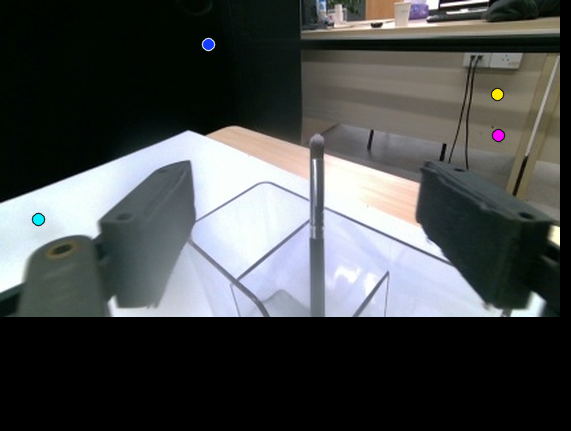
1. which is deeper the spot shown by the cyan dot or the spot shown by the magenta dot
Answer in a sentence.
Of the two, the spot shown by the cyan dot and the spot shown by the magenta dot, the farther is the spot shown by the magenta dot.
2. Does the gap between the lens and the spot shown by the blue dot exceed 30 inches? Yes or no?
Yes
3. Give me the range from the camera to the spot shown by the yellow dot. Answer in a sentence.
The distance from the camera to the spot shown by the yellow dot is 42.9 inches.
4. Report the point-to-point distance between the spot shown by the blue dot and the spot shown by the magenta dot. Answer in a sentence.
The actual distance between the spot shown by the blue dot and the spot shown by the magenta dot is close to 47.1 inches.
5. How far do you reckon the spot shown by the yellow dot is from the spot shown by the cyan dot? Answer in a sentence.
Going straight from the spot shown by the yellow dot to the spot shown by the cyan dot covers 54.5 inches.
